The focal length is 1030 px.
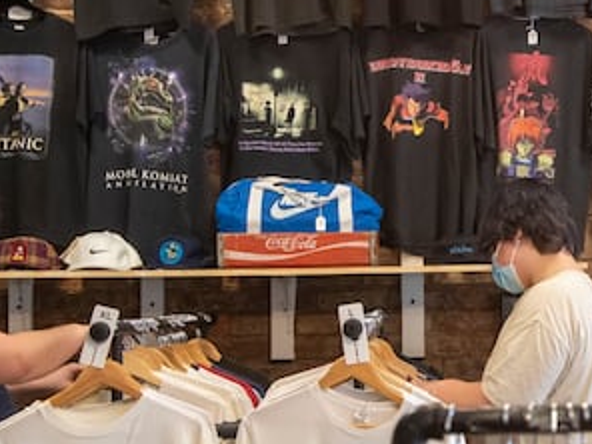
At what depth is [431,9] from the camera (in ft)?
12.7

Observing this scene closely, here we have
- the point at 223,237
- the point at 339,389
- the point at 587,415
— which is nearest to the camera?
the point at 587,415

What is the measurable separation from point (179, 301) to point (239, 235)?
566 mm

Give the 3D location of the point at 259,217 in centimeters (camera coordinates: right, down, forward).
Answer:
(-13, -2, 372)

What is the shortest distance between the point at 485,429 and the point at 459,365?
8.97ft

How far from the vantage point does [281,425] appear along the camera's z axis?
7.10 ft

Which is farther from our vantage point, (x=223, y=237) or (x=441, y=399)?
(x=223, y=237)

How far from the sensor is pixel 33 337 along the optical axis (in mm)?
2274

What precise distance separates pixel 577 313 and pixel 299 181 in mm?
1565

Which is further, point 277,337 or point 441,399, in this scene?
point 277,337

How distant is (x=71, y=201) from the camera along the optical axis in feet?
13.3

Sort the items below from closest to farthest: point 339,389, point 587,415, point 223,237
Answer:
point 587,415, point 339,389, point 223,237

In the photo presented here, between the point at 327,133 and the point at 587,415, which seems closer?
the point at 587,415

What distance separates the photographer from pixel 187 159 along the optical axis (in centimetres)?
399

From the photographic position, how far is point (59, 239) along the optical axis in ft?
13.2

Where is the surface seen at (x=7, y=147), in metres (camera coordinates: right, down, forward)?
(-1.08, -0.28, 4.06)

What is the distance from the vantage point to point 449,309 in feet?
13.4

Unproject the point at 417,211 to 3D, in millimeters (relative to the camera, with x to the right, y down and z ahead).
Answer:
(456, -42, 3886)

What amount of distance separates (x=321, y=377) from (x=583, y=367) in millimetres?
696

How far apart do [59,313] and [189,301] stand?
0.52 meters

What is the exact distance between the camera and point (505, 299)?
13.0ft

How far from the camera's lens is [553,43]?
3.96 meters

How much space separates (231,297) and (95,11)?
120cm
